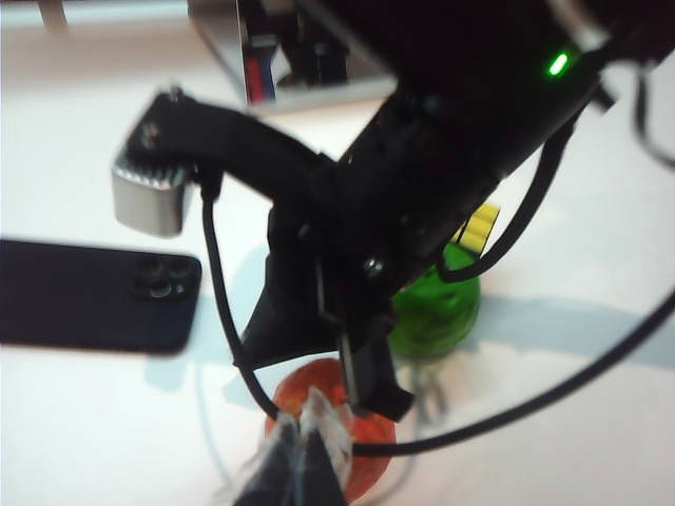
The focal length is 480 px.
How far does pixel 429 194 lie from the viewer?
7.11 inches

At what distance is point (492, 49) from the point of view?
149mm

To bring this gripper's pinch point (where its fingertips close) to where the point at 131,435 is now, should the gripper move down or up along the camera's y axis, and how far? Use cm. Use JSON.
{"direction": "down", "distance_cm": 7.0}

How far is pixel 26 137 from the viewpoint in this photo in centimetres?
42.3

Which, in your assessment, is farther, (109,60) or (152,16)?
(152,16)

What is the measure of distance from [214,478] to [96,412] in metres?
0.083

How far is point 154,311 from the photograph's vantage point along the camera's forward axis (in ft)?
1.075

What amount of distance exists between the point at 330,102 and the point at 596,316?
34.1 centimetres

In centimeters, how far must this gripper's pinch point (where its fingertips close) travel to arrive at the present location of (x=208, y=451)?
21.9

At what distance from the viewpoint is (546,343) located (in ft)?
1.225

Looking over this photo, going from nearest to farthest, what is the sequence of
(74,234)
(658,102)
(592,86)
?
1. (592,86)
2. (74,234)
3. (658,102)

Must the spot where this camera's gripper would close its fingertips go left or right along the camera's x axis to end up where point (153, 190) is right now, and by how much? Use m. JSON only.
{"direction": "left", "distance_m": 0.058}

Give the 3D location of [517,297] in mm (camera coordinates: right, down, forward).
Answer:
(142, 36, 398)

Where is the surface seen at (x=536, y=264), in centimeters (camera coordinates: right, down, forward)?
(16.9, 0.9, 42.6)

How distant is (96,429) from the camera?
284 millimetres

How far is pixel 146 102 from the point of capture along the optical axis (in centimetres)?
47.9

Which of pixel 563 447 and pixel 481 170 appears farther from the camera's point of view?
pixel 563 447

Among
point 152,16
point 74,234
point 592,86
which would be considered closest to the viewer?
point 592,86

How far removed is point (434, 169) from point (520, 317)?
24.8 centimetres

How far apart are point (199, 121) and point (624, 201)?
47.2cm

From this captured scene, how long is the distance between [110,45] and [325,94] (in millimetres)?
245

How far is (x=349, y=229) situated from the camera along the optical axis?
0.608ft

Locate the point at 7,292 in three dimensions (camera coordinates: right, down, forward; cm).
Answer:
(-22.5, 2.5, 31.9)

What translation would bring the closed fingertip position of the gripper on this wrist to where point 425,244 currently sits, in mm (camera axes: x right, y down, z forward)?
(41, -42, 96)

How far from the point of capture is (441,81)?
0.518ft

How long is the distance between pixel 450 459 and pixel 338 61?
1.312 ft

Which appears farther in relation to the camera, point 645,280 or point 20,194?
point 645,280
